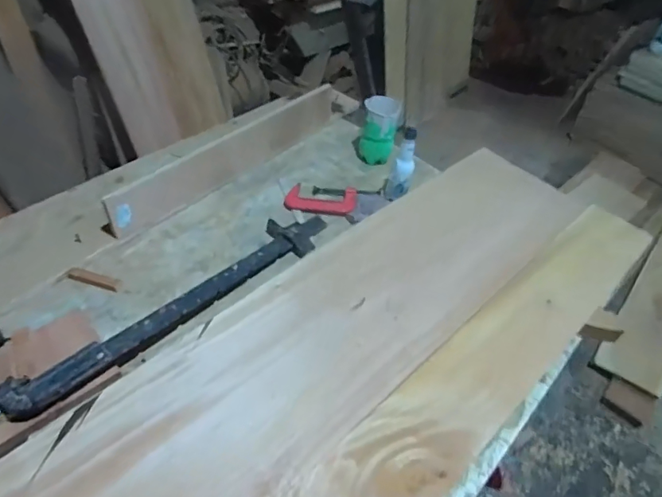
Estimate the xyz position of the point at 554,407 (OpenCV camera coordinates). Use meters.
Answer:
(0.790, 0.559, 1.630)

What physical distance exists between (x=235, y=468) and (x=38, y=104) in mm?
1700

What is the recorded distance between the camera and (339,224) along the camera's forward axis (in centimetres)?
108.1

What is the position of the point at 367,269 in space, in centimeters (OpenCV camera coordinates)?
(7.1, 4.0, 89.2)

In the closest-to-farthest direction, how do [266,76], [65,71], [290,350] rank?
[290,350] → [65,71] → [266,76]

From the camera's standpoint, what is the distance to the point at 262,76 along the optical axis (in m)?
2.578

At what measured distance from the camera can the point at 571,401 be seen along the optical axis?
1.649 m

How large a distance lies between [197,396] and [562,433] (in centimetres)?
135.6

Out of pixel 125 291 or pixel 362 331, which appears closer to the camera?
pixel 362 331

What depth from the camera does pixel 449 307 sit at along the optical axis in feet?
2.809

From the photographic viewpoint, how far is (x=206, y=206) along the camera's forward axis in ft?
3.620

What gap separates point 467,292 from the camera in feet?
2.886

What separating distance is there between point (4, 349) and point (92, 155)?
1353 mm

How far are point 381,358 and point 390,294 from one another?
0.123 meters

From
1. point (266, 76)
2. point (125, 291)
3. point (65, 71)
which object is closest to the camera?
point (125, 291)

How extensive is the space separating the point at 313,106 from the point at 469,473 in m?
0.957

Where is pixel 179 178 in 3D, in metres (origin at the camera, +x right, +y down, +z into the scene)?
(-0.344, -0.158, 1.065)

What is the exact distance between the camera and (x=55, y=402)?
2.435ft

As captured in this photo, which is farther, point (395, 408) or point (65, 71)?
point (65, 71)

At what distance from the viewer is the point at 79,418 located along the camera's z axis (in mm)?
702

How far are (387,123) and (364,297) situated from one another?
514 millimetres

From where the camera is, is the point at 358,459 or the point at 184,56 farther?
the point at 184,56

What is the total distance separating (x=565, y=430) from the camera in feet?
5.164
